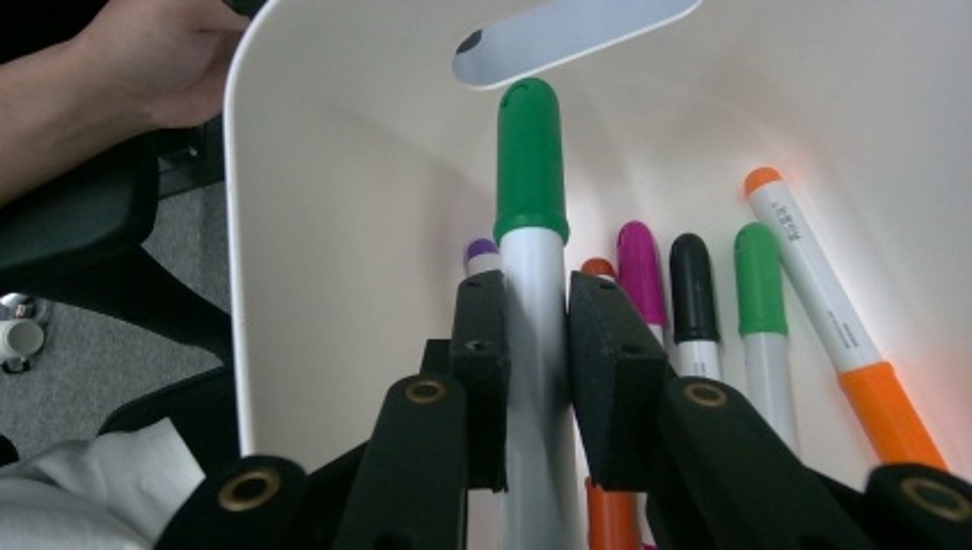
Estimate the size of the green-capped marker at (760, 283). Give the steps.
True size ≈ 4.3 cm
Endpoints: (757, 223), (763, 330)
Size in the image = √((763 - 757)² + (330 - 223)²) = 107 px
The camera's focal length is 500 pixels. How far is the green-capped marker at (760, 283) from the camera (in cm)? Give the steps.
Distance = focal length × true size / size in the image = 500 × 4.3 / 107 = 20.1 cm
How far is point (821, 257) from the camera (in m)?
0.190
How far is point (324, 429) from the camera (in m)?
0.104
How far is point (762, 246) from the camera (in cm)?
19.2
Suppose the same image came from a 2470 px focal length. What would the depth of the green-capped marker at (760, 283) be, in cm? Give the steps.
Distance = focal length × true size / size in the image = 2470 × 4.3 / 107 = 99.3 cm
